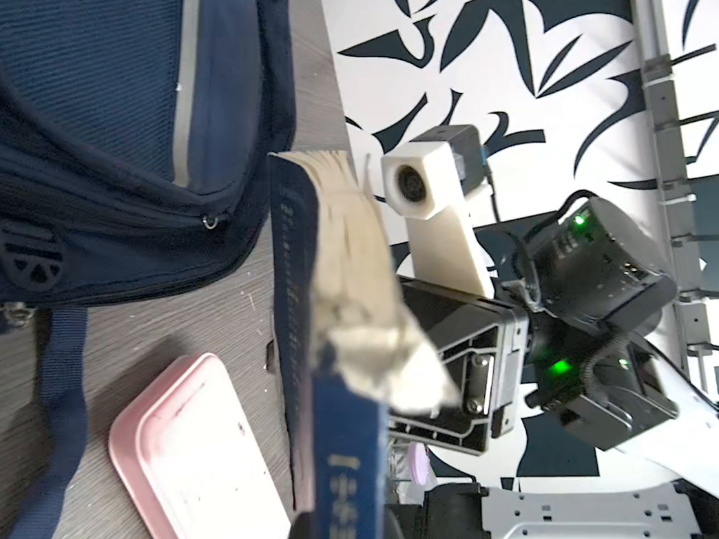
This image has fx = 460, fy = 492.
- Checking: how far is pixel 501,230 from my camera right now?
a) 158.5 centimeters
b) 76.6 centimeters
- b)
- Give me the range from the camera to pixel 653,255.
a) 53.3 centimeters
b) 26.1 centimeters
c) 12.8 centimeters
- b)
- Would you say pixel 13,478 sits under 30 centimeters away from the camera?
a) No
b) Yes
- b)
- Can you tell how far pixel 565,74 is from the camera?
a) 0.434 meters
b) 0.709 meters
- b)
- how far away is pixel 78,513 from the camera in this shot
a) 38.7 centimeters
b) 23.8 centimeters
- b)
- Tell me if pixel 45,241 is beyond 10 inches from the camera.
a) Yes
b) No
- b)
